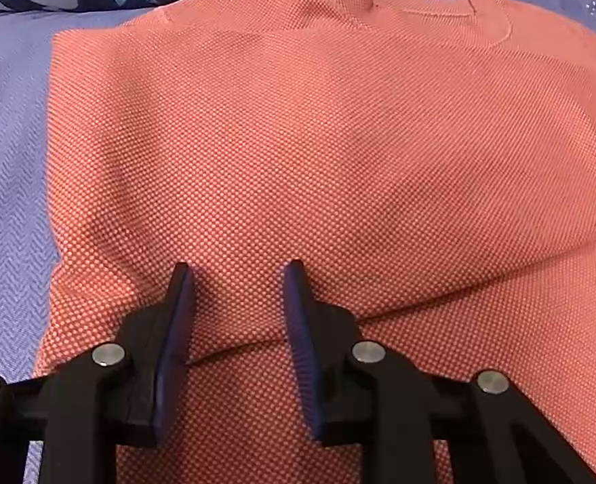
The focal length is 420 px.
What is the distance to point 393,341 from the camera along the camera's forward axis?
0.114m

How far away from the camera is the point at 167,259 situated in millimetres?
115

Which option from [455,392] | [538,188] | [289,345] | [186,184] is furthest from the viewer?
[538,188]

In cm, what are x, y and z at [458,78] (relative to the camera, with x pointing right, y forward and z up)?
(7.9, 17.9, 7.4)

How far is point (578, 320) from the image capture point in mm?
124

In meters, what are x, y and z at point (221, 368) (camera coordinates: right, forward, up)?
(-0.019, 0.105, -0.033)

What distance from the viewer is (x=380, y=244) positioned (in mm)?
127

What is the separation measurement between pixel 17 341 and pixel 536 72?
0.268 metres

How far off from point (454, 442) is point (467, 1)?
0.892ft

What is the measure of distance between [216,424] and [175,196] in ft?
0.229

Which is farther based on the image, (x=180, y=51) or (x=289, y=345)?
(x=180, y=51)

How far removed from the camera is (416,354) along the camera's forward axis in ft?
0.367

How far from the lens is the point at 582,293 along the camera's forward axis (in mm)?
130

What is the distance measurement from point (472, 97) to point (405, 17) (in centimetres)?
6.8

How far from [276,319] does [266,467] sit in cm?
4.0

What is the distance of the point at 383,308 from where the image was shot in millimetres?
117

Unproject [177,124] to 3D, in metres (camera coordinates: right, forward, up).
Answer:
(-0.043, 0.141, 0.042)

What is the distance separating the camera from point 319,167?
0.453 ft

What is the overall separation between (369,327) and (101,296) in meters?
0.074

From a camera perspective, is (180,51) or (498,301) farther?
(180,51)

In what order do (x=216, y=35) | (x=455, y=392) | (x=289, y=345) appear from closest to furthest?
(x=455, y=392)
(x=289, y=345)
(x=216, y=35)

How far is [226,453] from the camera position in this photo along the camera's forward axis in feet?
0.307

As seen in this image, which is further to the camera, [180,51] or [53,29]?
[53,29]
